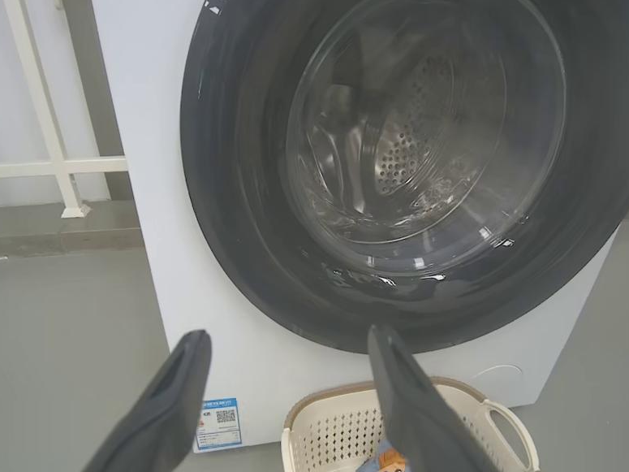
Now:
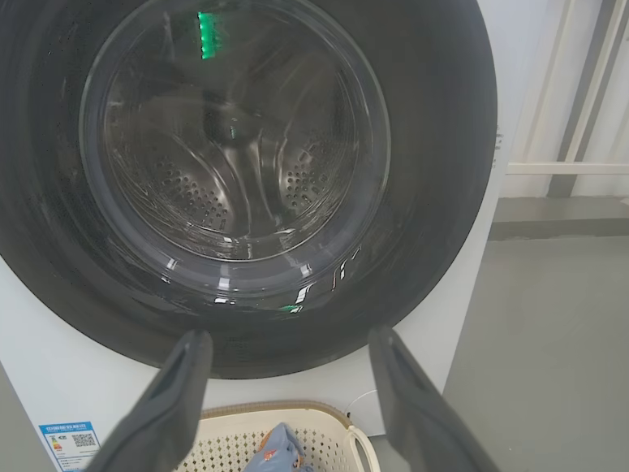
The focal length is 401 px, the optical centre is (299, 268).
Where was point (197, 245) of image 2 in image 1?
[352, 227]
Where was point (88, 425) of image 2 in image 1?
[234, 401]
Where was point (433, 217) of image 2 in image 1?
[594, 198]
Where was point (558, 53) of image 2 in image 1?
hidden
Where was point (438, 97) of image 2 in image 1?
[620, 85]
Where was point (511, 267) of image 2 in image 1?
hidden
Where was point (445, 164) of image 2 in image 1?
[613, 148]
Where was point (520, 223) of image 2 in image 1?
hidden
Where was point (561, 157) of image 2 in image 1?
hidden
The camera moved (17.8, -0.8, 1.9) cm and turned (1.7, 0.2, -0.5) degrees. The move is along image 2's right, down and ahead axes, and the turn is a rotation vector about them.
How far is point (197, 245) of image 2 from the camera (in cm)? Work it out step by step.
Same point in image 1: (352, 227)
Lens distortion: small
Without the rotation = (352, 227) rotated by (-1.7, -0.2, 0.5) degrees = (351, 239)
Parallax in x = 351 − 197 = 154 px
Pixels from centre = 351 − 299 = 52 px
Depth = (focal length × move right − pixels from centre × move ahead) / parallax = (401 × 17.8 − 52 × 1.9) / 154 = (7137.8 − 98.8) / 154 = 7039 / 154 = 45.7 cm
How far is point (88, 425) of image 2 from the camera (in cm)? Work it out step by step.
Same point in image 1: (234, 401)
Lens distortion: small
Without the rotation = (234, 401) rotated by (-1.7, -0.2, 0.5) degrees = (231, 414)
Parallax in x = 231 − 88 = 143 px
Pixels from centre = 231 − 299 = -68 px
Depth = (focal length × move right − pixels from centre × move ahead) / parallax = (401 × 17.8 − (-68) × 1.9) / 143 = (7137.8 − (-129.2)) / 143 = 7267 / 143 = 50.8 cm
